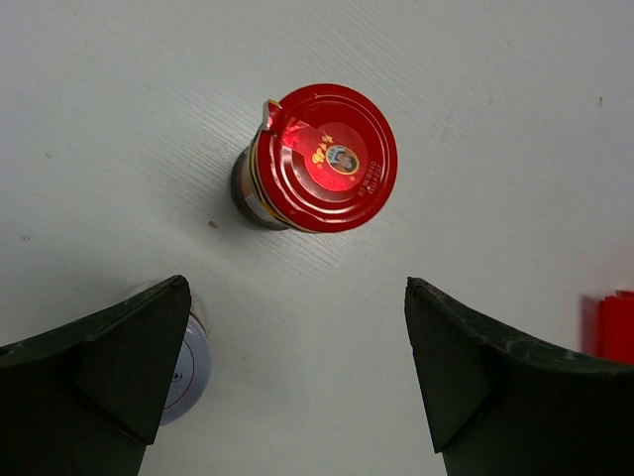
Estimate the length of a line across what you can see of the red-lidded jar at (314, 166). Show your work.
Actual size ≈ 6.3 cm
Edges: (314, 85), (314, 231)
Size in the image = 231 - 85 = 146 px
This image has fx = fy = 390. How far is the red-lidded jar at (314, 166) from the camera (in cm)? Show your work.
Depth = focal length * actual size / size in the image = 390 * 6.3 / 146 = 16.8 cm
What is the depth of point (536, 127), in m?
0.372
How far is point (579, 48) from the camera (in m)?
0.384
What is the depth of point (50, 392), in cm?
7.0
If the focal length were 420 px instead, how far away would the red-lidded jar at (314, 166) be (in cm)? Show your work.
Depth = focal length * actual size / size in the image = 420 * 6.3 / 146 = 18.1 cm
